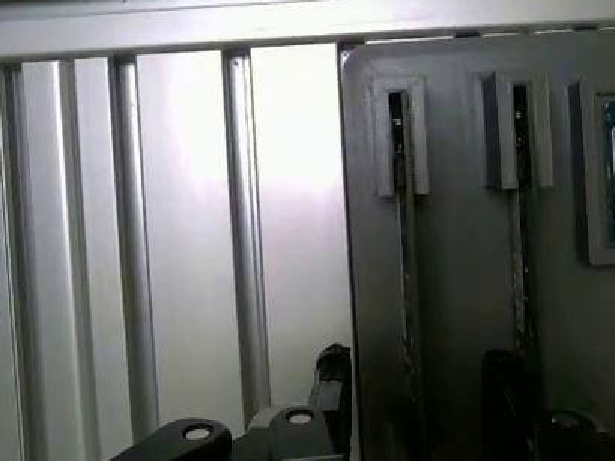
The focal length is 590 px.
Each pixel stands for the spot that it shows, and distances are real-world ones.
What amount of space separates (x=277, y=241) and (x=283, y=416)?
0.10 m

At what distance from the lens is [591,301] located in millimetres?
186

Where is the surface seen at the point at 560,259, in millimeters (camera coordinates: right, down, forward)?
(82, 9, 186)

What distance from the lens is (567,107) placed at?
0.18 meters

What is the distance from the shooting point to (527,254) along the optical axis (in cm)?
18.3

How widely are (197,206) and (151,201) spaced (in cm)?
1.6

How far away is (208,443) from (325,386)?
3.7 centimetres

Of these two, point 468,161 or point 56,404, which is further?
point 56,404

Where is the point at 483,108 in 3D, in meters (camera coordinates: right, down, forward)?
(0.056, -0.039, 0.183)

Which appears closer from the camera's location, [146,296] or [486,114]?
[486,114]

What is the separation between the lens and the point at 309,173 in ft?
0.67

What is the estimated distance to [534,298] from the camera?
0.19 m

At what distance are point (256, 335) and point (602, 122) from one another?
135 mm

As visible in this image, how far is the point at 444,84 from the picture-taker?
185 millimetres

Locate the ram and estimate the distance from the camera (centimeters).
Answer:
(409, 271), 18.4 centimeters

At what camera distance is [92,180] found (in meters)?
0.21

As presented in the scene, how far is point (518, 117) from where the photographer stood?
167 mm
